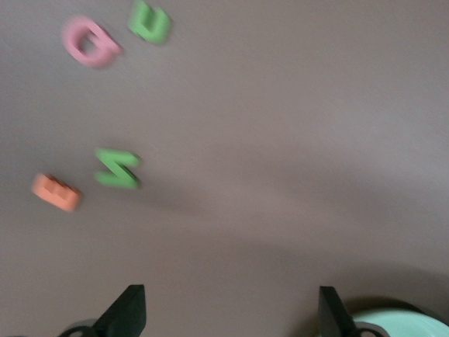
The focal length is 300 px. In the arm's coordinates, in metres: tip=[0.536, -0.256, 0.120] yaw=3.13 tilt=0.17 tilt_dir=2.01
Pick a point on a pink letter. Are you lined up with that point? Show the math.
Pink letter: at (80, 27)
Where the gripper would land: (229, 223)
Error right in the image ≈ -0.109 m
Error up in the image ≈ 0.169 m
Image right, in the arm's axes = (cos(yaw), sin(yaw)) = (cos(3.13), sin(3.13)) = (-1.000, 0.012)
Image up, in the arm's axes = (-sin(yaw), cos(yaw)) = (-0.012, -1.000)
Move = error right × image right + error up × image up = -0.109 × (-1.000, 0.012) + 0.169 × (-0.012, -1.000) = (0.107, -0.170) m
Target = tip + move = (0.536, -0.256) + (0.107, -0.170) = (0.643, -0.426) m
Distance to move = √(0.107² + (-0.170)²) = 0.201 m
Lined up (within 0.02 m)? 0.201 ≥ 0.02, so no
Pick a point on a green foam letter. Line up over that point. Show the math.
Green foam letter: at (149, 23)
Where the gripper would land: (229, 223)
Error right in the image ≈ -0.057 m
Error up in the image ≈ 0.172 m
Image right, in the arm's axes = (cos(yaw), sin(yaw)) = (cos(3.13), sin(3.13)) = (-1.000, 0.012)
Image up, in the arm's axes = (-sin(yaw), cos(yaw)) = (-0.012, -1.000)
Move = error right × image right + error up × image up = -0.057 × (-1.000, 0.012) + 0.172 × (-0.012, -1.000) = (0.055, -0.173) m
Target = tip + move = (0.536, -0.256) + (0.055, -0.173) = (0.591, -0.429) m
Distance to move = √(0.055² + (-0.173)²) = 0.182 m
Lined up before moving (within 0.02 m)? 0.182 ≥ 0.02, so no
